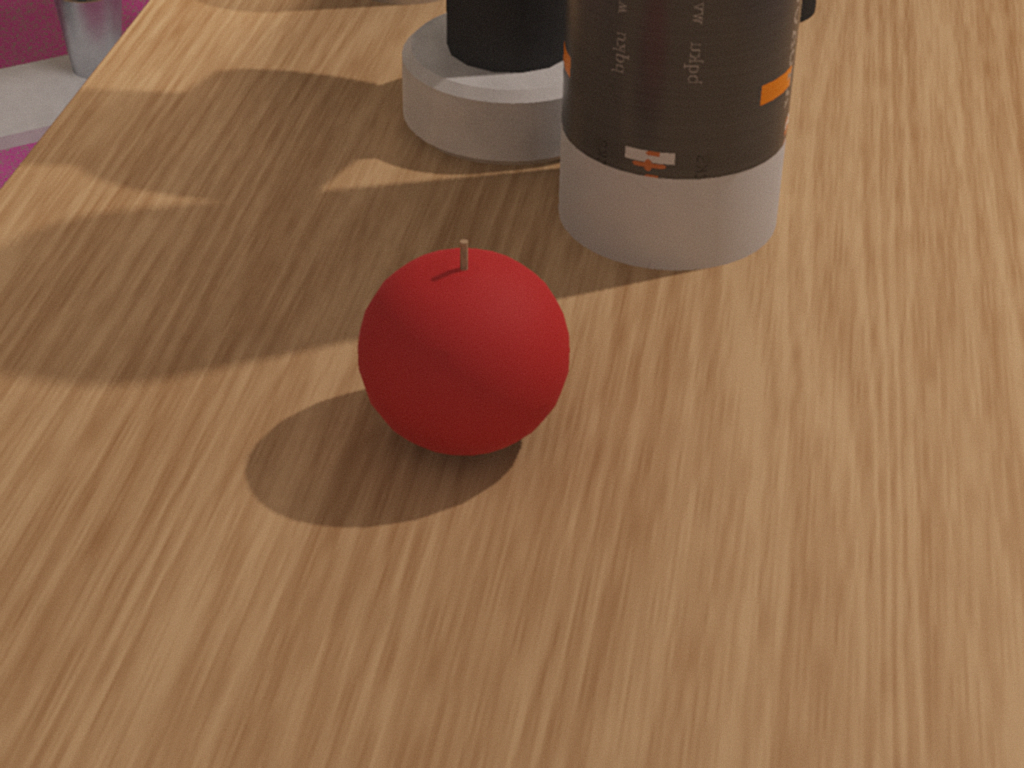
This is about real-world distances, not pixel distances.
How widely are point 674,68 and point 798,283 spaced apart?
10.1cm

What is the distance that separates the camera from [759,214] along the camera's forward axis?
2.356ft

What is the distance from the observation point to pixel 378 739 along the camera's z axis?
0.516 meters

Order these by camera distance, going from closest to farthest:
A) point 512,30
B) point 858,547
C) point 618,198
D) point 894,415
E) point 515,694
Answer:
1. point 515,694
2. point 858,547
3. point 894,415
4. point 618,198
5. point 512,30

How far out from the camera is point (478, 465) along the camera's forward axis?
0.616 m

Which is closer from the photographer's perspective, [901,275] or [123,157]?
[901,275]

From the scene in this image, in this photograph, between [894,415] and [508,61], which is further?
[508,61]

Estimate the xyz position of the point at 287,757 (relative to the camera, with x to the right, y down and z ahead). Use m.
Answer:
(-0.062, 0.103, 0.510)

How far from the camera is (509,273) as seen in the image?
596 millimetres

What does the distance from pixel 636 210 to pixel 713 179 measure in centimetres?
3.2

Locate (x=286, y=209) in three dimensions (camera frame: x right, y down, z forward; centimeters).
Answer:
(-9.1, -7.0, 74.9)

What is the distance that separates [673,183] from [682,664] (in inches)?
8.61

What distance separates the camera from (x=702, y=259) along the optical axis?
0.715m

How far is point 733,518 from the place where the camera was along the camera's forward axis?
1.954ft

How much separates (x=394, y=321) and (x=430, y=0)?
366mm

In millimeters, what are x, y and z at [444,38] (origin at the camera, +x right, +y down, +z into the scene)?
(-29, -149, 799)

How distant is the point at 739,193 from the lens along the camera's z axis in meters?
0.704

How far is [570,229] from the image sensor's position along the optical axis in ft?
2.411

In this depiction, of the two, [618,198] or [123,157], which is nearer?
[618,198]

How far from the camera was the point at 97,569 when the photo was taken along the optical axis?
57.1 cm

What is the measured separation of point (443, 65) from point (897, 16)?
10.13 inches

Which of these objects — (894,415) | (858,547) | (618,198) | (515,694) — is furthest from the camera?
(618,198)

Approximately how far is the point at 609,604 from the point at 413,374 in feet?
0.310
